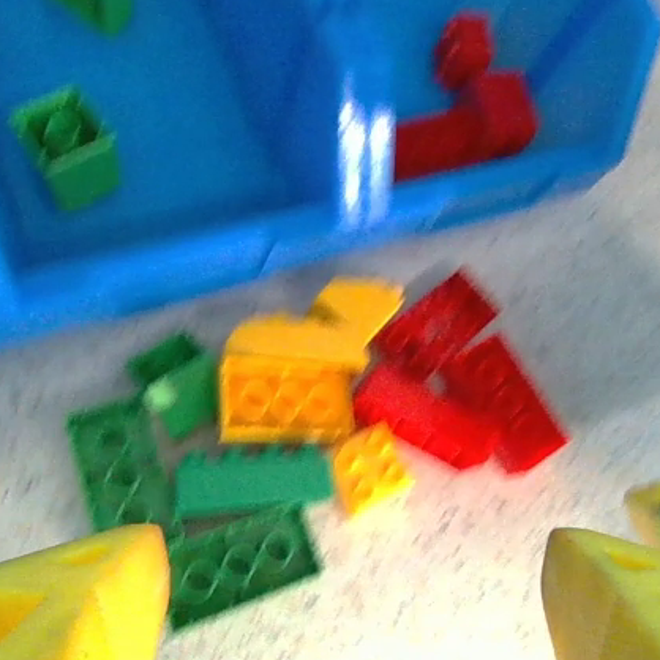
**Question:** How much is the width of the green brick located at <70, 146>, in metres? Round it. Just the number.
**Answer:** 0.03

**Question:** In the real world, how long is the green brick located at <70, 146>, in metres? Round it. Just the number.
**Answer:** 0.05

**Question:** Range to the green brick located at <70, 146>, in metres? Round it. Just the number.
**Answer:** 0.26

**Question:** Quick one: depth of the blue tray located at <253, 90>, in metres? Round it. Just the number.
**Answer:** 0.32

